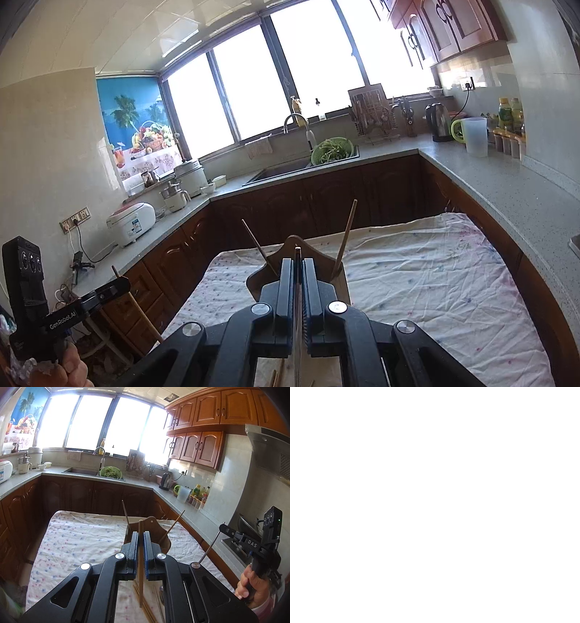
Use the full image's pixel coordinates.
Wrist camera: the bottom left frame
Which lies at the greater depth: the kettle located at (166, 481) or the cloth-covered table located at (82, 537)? kettle
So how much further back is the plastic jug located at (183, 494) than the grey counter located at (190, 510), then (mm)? 168
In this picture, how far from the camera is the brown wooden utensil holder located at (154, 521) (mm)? 368
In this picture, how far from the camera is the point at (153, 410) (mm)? 1520
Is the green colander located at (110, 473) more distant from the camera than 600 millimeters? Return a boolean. true
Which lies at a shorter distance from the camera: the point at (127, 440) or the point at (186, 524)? point at (186, 524)
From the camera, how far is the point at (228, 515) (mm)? 718
